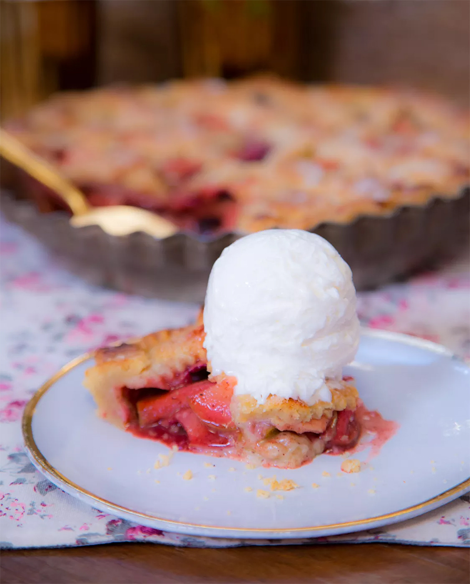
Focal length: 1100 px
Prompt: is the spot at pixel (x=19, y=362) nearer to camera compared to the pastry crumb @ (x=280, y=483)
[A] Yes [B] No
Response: B

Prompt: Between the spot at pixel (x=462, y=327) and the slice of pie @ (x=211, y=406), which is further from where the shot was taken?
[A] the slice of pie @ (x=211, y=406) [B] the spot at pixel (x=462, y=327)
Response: B

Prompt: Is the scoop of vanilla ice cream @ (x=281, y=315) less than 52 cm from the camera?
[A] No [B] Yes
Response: B

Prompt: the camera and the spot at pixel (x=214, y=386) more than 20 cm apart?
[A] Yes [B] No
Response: A

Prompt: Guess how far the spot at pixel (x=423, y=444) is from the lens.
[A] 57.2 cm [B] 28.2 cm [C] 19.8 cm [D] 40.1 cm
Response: D

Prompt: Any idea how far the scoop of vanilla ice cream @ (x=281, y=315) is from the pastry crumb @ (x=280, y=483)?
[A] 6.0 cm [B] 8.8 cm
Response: A

